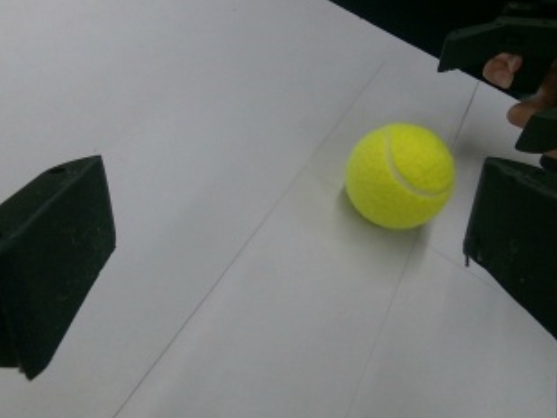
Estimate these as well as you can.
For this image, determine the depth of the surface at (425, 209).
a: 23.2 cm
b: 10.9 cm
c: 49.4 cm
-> a
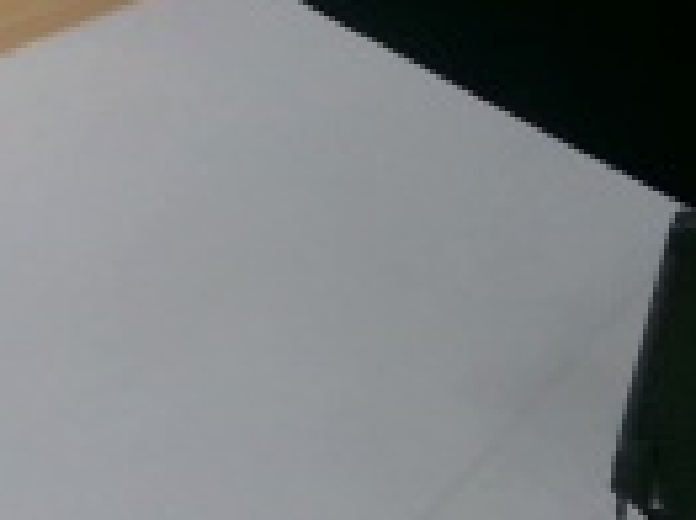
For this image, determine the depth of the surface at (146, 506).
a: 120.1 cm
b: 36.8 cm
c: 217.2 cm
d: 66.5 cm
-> b
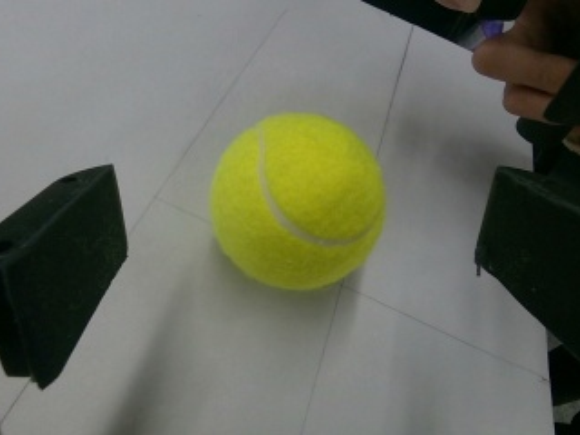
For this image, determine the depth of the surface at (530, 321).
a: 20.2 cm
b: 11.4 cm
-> a
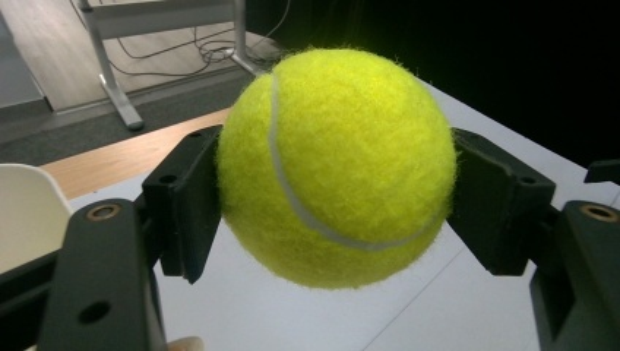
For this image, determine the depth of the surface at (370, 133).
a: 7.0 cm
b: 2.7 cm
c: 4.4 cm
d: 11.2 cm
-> a
